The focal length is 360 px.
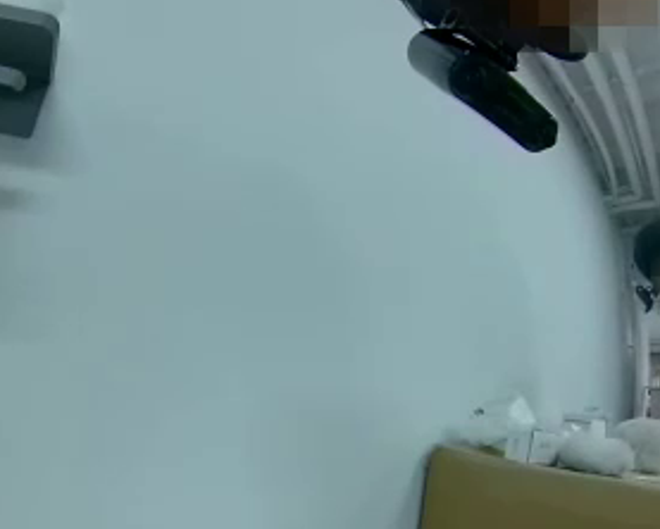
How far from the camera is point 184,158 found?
0.471m

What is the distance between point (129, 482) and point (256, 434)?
0.178 metres

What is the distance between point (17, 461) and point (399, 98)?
94.6 cm

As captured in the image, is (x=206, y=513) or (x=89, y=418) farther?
(x=206, y=513)

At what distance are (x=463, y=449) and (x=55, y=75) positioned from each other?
0.883 m

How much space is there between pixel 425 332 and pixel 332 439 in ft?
0.995

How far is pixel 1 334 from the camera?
0.282m

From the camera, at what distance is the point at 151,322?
39.0 centimetres

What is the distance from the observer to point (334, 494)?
0.494 metres

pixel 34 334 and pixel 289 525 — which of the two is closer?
pixel 34 334

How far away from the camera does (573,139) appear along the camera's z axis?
7.056ft

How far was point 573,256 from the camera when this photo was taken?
61.14 inches

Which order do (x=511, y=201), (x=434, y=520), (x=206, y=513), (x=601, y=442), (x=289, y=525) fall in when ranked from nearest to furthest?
(x=206, y=513) < (x=289, y=525) < (x=601, y=442) < (x=434, y=520) < (x=511, y=201)

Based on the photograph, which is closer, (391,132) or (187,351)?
(187,351)

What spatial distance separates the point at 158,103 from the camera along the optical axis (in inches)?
18.37

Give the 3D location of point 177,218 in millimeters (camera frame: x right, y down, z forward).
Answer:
(-190, -66, 445)

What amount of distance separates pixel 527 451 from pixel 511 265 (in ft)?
2.015

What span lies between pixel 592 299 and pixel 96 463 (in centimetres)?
215.8

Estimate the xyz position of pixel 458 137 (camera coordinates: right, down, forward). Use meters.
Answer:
(0.342, -0.349, 0.986)

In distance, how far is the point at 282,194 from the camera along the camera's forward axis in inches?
21.99

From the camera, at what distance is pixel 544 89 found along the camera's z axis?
1.971 m

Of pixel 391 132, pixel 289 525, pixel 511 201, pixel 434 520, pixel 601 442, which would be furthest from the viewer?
pixel 511 201

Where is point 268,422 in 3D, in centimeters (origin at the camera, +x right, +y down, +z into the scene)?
(-8.3, 21.5, 45.3)
